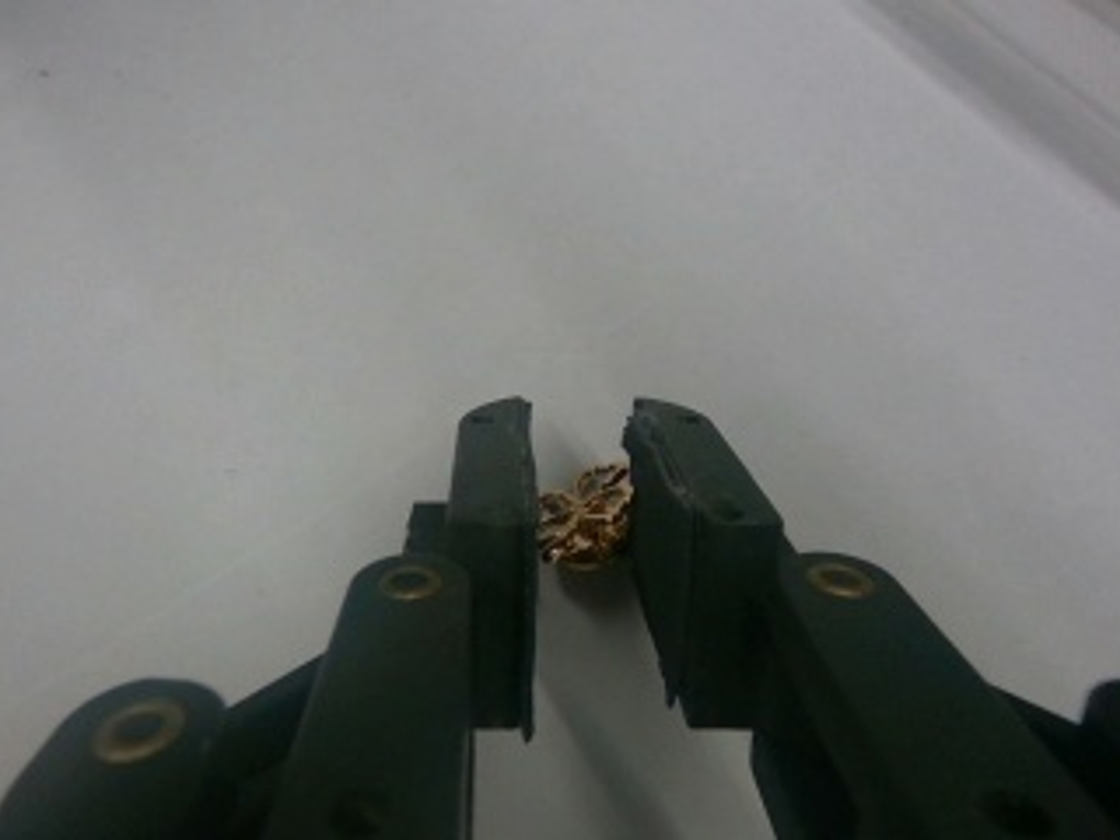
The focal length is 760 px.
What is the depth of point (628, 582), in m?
0.103
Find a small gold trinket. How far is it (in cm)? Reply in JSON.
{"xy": [586, 516], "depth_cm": 9.3}
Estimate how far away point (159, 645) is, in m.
0.109
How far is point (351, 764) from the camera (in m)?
0.047
